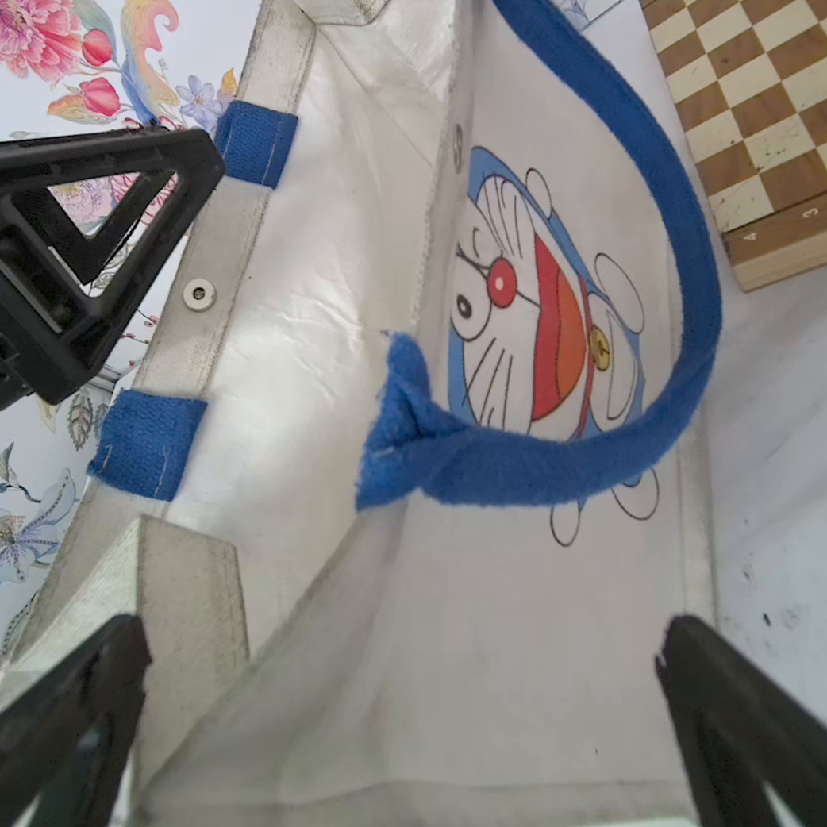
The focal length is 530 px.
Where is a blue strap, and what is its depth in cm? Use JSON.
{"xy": [256, 133], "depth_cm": 26.0}
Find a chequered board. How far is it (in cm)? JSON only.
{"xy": [812, 94], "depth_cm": 27.8}
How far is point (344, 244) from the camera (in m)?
0.268
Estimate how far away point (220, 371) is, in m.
0.243
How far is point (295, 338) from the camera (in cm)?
25.3
